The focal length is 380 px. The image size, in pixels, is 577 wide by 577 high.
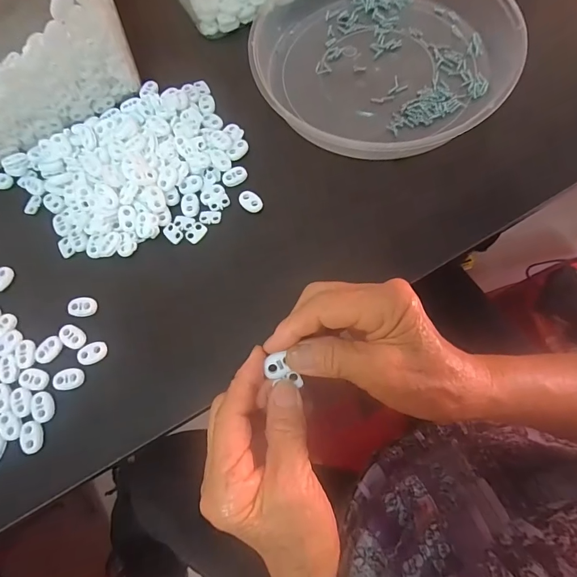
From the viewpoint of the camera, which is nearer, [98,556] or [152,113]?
[152,113]

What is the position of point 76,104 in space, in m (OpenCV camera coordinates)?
(-0.196, -0.170, 0.354)

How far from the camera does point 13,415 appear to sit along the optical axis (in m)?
0.280

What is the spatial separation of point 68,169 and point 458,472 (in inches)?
16.51

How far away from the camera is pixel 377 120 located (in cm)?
35.3

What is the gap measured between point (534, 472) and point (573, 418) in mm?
86

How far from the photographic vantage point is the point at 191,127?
0.353 meters

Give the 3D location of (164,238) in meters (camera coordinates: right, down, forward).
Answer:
(-0.106, -0.043, 0.327)

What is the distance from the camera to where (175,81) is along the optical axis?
0.384 meters

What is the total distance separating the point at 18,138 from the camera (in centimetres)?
34.9

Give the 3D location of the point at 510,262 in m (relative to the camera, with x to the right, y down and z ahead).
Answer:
(0.615, -0.071, 1.060)

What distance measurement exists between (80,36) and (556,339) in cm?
69.1

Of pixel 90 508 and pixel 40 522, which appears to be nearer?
pixel 40 522

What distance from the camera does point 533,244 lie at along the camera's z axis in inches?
41.00

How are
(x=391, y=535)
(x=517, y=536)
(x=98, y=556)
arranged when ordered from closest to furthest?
(x=517, y=536) < (x=391, y=535) < (x=98, y=556)

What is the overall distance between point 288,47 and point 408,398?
0.359 m

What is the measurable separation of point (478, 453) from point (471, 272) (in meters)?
0.872

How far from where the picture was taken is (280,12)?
1.311 ft

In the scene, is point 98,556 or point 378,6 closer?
point 378,6

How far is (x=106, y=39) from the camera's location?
0.321 metres

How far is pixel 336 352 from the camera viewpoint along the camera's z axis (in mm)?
217

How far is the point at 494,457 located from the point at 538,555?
100 millimetres

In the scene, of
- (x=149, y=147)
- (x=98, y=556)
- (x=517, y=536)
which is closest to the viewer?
(x=517, y=536)
